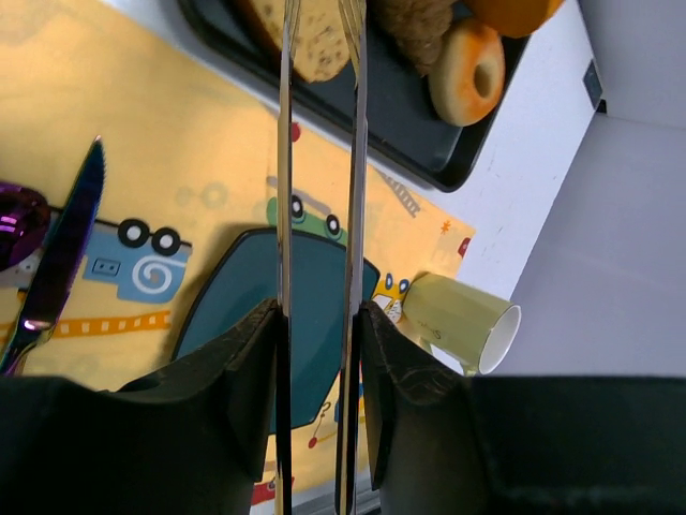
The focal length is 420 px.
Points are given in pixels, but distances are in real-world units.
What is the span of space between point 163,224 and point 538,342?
71.4 centimetres

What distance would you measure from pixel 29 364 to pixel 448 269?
0.44 m

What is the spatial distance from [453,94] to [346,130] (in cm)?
11.9

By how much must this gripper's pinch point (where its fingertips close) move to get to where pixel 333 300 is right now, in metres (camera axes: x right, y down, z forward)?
(0.004, 0.018, 0.222)

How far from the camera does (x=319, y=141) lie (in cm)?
32.0

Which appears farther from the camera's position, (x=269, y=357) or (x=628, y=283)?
(x=628, y=283)

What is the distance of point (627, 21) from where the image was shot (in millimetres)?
536

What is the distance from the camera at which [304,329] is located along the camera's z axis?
36.0 cm

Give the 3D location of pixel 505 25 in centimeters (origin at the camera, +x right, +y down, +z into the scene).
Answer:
(13.3, -18.4, 32.4)

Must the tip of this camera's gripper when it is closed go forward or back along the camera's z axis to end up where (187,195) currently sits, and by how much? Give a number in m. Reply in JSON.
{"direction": "forward", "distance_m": 0.114}

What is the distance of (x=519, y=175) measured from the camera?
1.930 ft

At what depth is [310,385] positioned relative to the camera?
0.40 metres

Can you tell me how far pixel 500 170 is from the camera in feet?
1.77

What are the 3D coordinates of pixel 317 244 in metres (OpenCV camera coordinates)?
(-0.013, -0.014, 0.333)

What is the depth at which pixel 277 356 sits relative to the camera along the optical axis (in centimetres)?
14.4

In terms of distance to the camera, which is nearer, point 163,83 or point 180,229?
point 163,83

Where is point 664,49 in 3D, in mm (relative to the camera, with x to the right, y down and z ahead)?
(435, -280, 552)

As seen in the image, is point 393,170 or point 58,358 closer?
point 58,358

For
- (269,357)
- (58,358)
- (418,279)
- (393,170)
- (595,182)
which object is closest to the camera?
(269,357)

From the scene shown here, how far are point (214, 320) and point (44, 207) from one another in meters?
0.12

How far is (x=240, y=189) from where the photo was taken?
0.946 feet

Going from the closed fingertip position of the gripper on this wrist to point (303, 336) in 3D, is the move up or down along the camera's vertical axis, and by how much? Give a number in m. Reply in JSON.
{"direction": "down", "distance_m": 0.047}

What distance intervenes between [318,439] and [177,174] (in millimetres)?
345

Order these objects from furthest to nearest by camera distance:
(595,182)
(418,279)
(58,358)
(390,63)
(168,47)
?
(595,182) → (418,279) → (390,63) → (58,358) → (168,47)

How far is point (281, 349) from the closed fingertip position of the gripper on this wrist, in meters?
0.02

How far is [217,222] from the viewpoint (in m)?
0.28

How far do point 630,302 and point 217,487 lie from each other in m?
0.78
